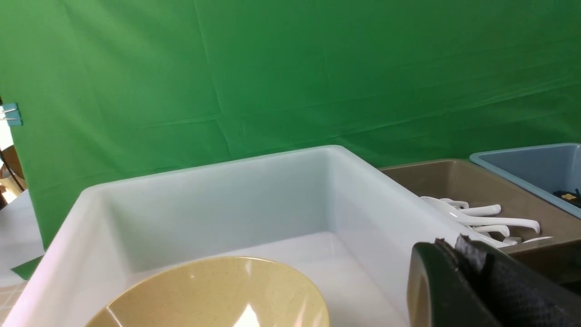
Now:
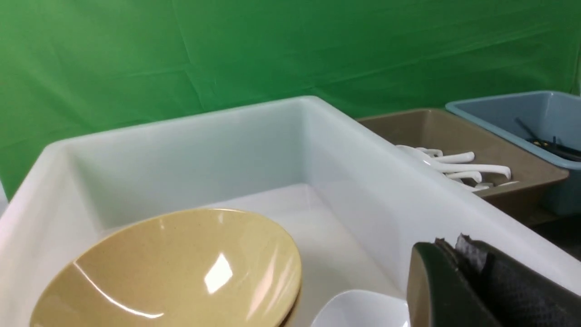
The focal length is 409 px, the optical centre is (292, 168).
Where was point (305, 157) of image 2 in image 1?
[330, 205]
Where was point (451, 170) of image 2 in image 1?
[479, 223]
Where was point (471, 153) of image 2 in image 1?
[497, 206]
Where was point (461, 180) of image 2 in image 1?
[488, 233]
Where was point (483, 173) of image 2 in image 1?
[510, 227]
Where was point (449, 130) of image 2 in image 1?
[474, 181]
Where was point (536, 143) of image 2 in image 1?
[563, 197]
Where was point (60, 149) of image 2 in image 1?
[96, 194]
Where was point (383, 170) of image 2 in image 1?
[410, 224]
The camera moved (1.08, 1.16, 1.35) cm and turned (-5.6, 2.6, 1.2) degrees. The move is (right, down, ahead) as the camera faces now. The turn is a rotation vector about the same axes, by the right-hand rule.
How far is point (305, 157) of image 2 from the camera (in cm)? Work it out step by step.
Same point in image 1: (330, 205)
Lens distortion: small
With the camera's turn undone = (330, 205) rotated by (5.6, -2.6, -1.2) degrees = (312, 164)
Parallax in x = 312 - 305 = 7 px, too small to triangulate
Depth by eye ≈ 69.5 cm
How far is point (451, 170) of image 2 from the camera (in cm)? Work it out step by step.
Same point in image 1: (479, 223)
Lens distortion: small
With the camera's turn undone = (479, 223) rotated by (5.6, -2.6, -1.2) degrees = (456, 178)
Parallax in y = 178 - 170 = 8 px, too small to triangulate
Depth by eye ≈ 59.8 cm
